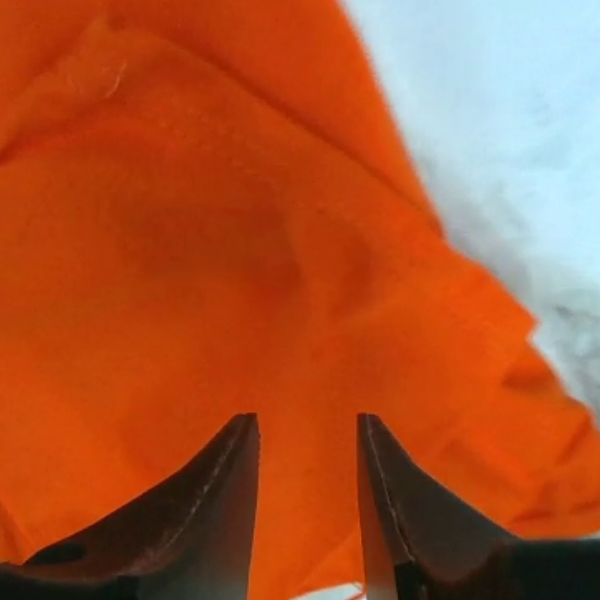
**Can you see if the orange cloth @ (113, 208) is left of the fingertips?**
Yep

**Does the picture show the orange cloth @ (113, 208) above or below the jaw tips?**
Above

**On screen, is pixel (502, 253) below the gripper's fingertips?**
Nope

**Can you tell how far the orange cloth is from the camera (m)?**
0.174

